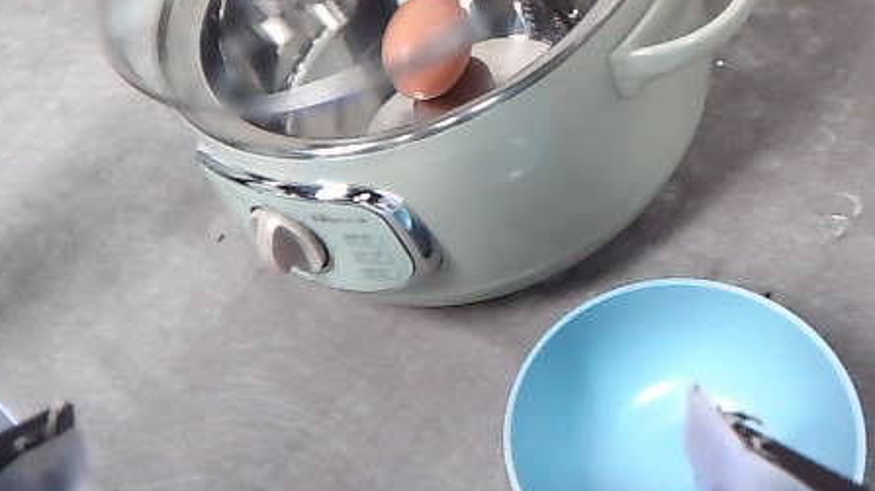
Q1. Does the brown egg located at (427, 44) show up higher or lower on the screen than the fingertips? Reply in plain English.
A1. In the image, the brown egg located at (427, 44) appears higher than the fingertips.

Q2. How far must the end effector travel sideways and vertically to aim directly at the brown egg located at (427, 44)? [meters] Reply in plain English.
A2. To face the brown egg located at (427, 44) head-on, the hand should translate 0.017 meters to the right and 0.016 meters up.

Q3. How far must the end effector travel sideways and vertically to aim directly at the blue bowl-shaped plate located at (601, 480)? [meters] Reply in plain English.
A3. To face the blue bowl-shaped plate head-on, the hand should translate 0.083 meters to the right and 0.138 meters down.

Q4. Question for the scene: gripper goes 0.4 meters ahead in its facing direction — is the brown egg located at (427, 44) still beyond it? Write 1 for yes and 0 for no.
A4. 0

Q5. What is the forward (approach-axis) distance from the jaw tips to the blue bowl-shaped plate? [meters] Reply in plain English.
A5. The gripper's remaining advance to be level with the blue bowl-shaped plate is 0.180 meters.

